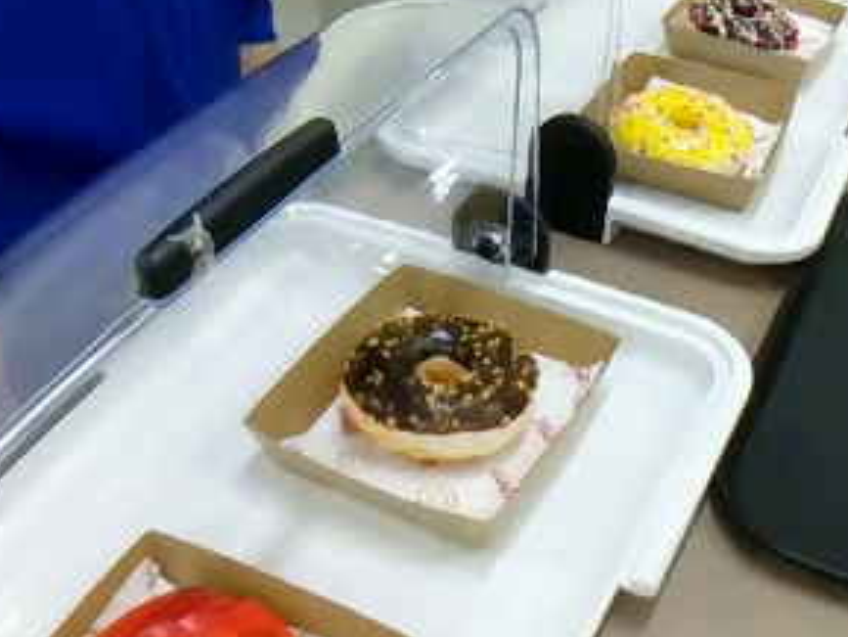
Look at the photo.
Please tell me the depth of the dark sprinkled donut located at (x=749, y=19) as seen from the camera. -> It's 82 centimeters away.
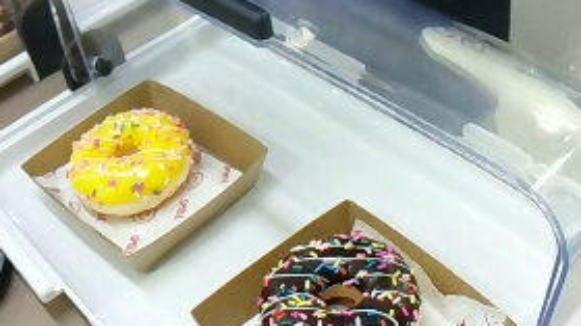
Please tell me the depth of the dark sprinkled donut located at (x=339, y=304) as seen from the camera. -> It's 42 centimeters away.
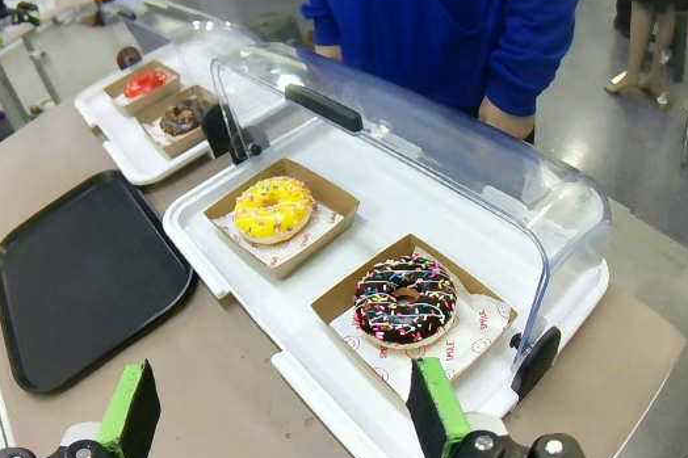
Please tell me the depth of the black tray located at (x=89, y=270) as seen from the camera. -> It's 59 centimeters away.
